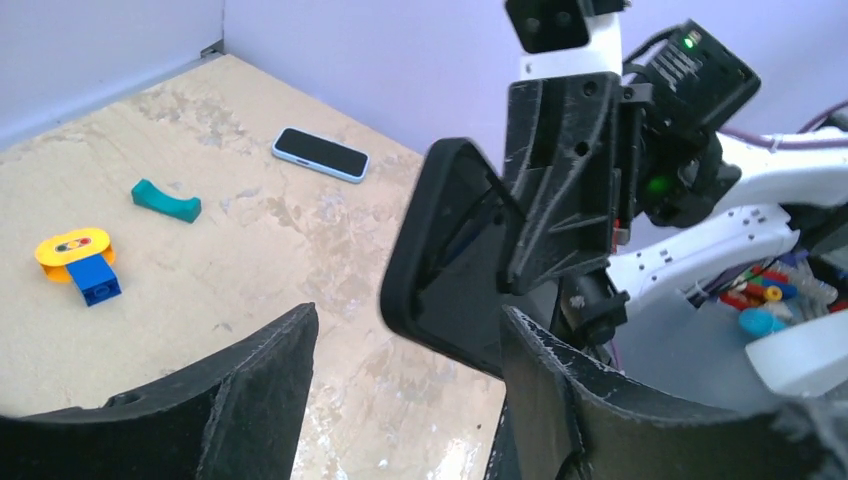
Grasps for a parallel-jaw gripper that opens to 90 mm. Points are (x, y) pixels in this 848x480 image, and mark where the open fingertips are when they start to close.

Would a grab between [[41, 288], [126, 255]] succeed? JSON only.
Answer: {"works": true}

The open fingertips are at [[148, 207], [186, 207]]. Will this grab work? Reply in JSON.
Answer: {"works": false, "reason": "too_narrow"}

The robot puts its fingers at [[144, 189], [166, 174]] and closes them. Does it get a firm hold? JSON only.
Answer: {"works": false, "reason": "finger_hits_object"}

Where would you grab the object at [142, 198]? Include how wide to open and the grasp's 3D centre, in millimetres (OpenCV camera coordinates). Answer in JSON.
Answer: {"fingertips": [[156, 217], [176, 195]], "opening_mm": 45, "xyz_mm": [-340, -48, 550]}

